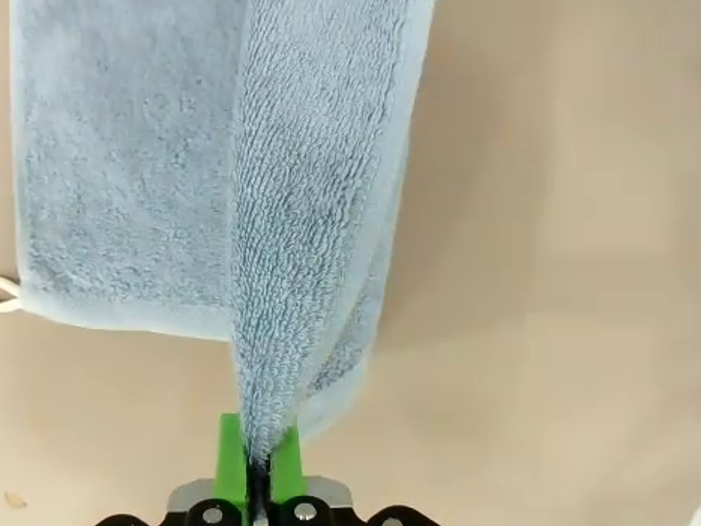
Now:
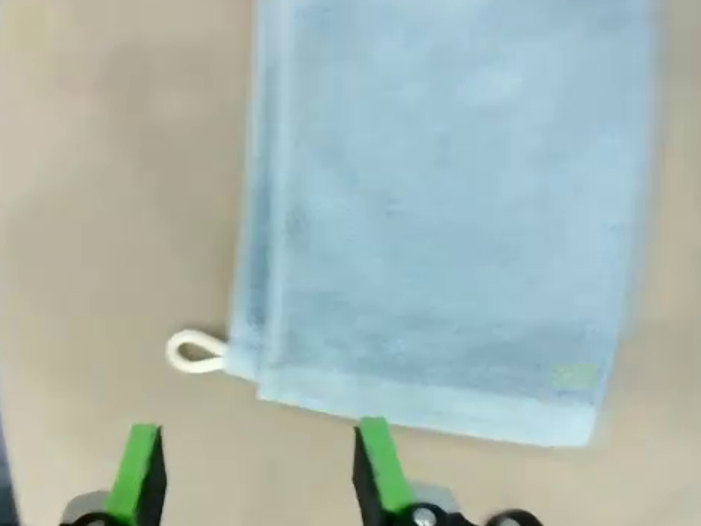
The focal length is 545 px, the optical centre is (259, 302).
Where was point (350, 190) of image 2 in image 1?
[92, 150]
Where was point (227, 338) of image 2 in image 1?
[19, 281]
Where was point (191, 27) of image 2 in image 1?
out of view
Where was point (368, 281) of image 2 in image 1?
[116, 228]
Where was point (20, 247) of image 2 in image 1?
out of view
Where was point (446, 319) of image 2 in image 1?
[185, 258]
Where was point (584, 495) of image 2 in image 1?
[355, 426]
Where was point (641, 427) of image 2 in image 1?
[405, 363]
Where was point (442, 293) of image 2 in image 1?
[178, 236]
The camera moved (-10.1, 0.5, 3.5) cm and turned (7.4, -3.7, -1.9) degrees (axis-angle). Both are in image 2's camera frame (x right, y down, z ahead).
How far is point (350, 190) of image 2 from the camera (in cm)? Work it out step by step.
In image 1: (92, 150)
Lens distortion: too large to triangulate
Depth by eye ≈ 22.7 cm
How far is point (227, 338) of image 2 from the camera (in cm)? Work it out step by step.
In image 1: (19, 281)
Lens distortion: too large to triangulate
Depth by eye ≈ 26.0 cm
